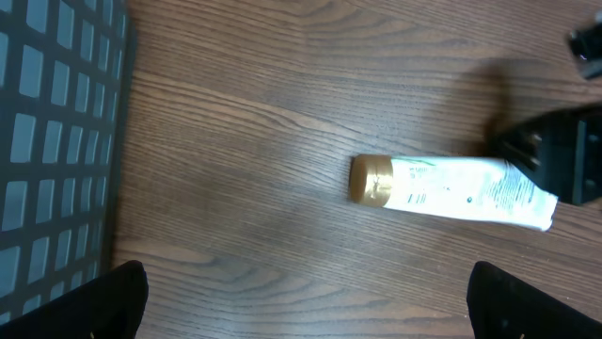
Assess if point column 82, row 302 is at a larger distance from the camera than point column 182, row 243.
=> Nope.
Which is the far one, point column 25, row 279 or point column 339, row 260?
=> point column 339, row 260
distance from camera to point column 75, row 24 (cm)? Number only.
=> 19.7
